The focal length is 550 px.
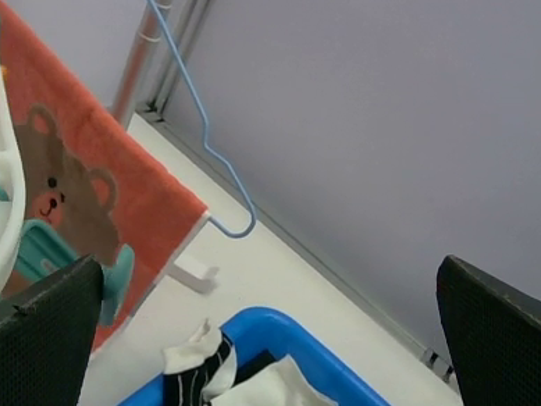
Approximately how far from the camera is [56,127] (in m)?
0.465

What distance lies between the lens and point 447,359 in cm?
83.0

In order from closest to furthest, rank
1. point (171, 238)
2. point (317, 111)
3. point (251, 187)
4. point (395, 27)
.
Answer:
point (171, 238) → point (395, 27) → point (317, 111) → point (251, 187)

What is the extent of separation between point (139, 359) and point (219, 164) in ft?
1.564

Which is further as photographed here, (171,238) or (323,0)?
(323,0)

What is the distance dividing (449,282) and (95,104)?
37.2 centimetres

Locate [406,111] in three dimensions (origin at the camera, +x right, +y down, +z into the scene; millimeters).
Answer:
(198, -132, 789)

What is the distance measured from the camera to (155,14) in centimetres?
51.1

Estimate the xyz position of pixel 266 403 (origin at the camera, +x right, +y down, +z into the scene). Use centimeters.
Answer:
(-0.4, 17.6, 47.6)

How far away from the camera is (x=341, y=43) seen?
0.817m

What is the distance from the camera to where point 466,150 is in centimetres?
75.7

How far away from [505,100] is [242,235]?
0.401 metres

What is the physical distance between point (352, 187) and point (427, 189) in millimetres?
120

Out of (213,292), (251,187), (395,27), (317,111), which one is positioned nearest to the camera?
(213,292)

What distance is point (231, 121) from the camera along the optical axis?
0.955 m

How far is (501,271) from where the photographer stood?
30.34 inches

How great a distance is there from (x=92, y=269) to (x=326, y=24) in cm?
74.8

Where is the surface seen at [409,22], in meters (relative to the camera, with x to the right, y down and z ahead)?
(0.194, -0.251, 0.757)

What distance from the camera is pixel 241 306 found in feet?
2.251

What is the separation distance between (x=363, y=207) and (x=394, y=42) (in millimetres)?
253

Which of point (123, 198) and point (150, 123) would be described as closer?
point (123, 198)

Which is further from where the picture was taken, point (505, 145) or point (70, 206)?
point (505, 145)

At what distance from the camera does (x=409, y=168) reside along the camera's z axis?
807 millimetres
